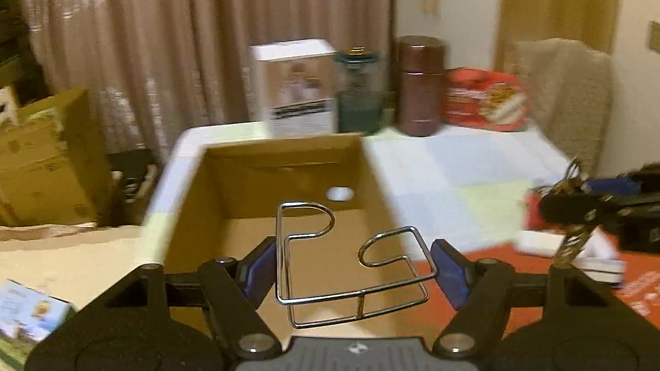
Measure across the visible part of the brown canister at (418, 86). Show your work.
True size: about 9.3 cm
Edge pixels: (399, 86), (444, 86)
Apparent size = 444 - 399 = 45 px
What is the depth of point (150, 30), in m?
1.25
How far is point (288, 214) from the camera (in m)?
0.49
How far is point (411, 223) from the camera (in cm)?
49.1
